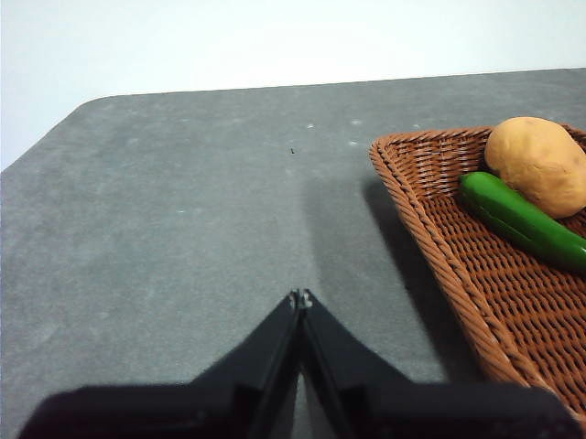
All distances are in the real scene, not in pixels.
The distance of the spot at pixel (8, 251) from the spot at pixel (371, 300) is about 12 inches.
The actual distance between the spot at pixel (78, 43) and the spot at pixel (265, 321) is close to 29 inches.
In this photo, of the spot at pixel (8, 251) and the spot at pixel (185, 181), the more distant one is the spot at pixel (185, 181).
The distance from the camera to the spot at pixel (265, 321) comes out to 4 inches.
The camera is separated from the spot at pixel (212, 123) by 24 inches.
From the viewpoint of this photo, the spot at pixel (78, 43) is 27 inches away.
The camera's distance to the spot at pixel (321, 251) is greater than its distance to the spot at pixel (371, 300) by 2 inches.
